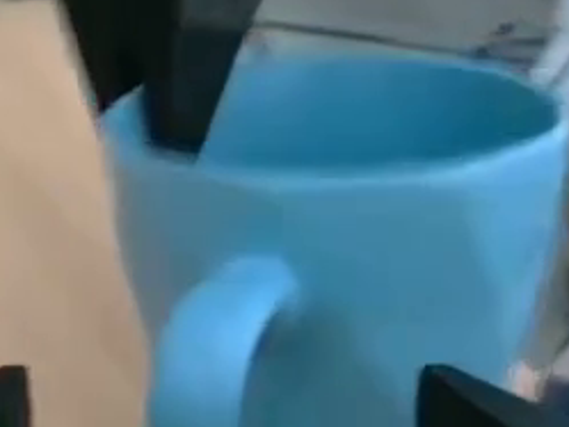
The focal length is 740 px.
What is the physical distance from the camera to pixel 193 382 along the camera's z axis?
10.2 cm

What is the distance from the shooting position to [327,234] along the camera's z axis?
11.8 centimetres

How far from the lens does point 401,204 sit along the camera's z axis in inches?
4.61

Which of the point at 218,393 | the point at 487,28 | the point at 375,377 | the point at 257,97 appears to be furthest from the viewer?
the point at 487,28

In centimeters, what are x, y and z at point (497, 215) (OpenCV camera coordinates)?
(3.3, 0.1, 12.4)

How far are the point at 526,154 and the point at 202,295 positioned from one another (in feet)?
0.18

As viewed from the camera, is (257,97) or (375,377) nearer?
(375,377)

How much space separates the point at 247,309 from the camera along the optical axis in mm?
111

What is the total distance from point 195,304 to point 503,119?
0.267ft

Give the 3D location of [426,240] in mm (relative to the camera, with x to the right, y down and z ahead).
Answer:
(21, 5, 120)

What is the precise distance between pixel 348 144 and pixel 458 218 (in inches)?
2.82

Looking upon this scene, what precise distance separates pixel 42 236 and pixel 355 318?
0.18 meters

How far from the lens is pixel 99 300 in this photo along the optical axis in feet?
0.84

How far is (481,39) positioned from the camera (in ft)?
11.43

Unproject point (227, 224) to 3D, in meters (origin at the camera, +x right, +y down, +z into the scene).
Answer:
(-0.010, 0.002, 0.120)

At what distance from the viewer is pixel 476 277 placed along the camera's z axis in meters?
0.13

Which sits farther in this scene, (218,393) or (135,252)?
(135,252)

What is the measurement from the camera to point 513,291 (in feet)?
0.44

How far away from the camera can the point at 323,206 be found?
0.380 ft

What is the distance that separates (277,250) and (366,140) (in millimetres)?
75

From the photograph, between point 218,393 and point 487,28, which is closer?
point 218,393

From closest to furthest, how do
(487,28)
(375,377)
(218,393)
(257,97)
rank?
1. (218,393)
2. (375,377)
3. (257,97)
4. (487,28)

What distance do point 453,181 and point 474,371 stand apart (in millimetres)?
40
